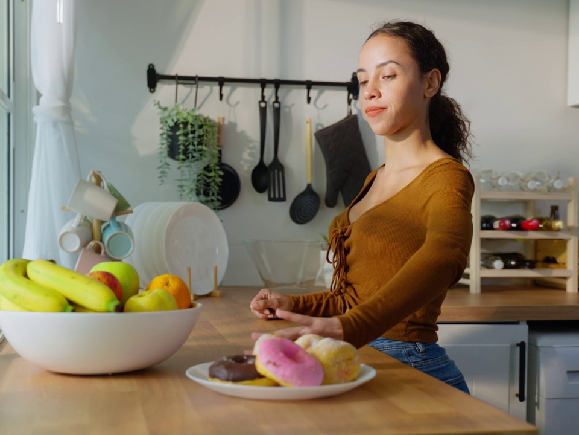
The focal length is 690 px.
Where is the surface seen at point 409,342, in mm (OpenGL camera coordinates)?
(214, -223, -1218)

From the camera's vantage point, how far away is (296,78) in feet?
7.84

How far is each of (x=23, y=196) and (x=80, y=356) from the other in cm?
145

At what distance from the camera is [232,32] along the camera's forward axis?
2.34 metres

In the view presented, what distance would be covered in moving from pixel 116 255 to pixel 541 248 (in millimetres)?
1573

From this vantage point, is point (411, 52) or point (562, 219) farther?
point (562, 219)

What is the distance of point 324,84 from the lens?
2.39 meters

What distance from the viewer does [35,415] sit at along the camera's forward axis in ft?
2.24

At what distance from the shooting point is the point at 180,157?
2.17 meters

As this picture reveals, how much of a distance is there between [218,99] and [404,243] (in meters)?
1.27

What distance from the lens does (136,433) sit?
618mm

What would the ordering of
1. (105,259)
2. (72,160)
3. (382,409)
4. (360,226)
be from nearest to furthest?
(382,409) → (360,226) → (105,259) → (72,160)

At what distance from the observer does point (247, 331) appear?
125 cm

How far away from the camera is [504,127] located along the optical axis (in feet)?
8.23

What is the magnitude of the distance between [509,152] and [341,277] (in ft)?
4.68

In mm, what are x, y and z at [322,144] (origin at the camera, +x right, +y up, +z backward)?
(113, 251, -2346)

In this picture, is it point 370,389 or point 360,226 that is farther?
point 360,226

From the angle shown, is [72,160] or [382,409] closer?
[382,409]

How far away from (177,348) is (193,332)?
1.27 feet

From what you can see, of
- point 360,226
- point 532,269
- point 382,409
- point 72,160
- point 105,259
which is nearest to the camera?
point 382,409

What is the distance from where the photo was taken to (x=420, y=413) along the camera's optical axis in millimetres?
685

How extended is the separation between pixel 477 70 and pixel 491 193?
54 centimetres

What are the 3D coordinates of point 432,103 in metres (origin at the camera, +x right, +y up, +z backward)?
(0.29, 0.23, -1.40)
